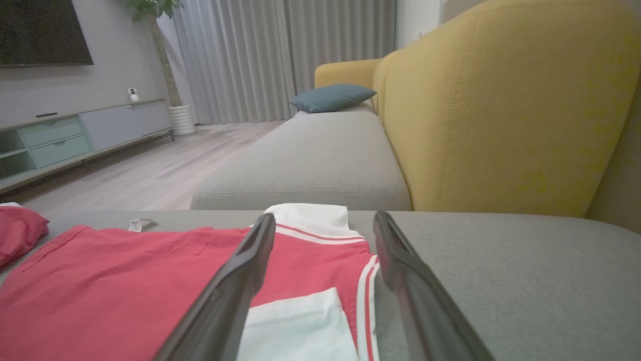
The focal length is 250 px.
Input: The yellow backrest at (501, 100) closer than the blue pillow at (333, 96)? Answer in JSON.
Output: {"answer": true}
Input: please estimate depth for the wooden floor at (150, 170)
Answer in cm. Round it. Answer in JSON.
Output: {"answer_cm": 196}
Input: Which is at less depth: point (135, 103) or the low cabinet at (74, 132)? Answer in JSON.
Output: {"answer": "low cabinet at (74, 132)"}
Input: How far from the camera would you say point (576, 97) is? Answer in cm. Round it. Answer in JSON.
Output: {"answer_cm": 36}
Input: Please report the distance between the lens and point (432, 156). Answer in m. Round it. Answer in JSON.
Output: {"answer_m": 0.48}
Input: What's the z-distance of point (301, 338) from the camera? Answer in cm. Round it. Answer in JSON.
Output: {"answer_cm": 19}
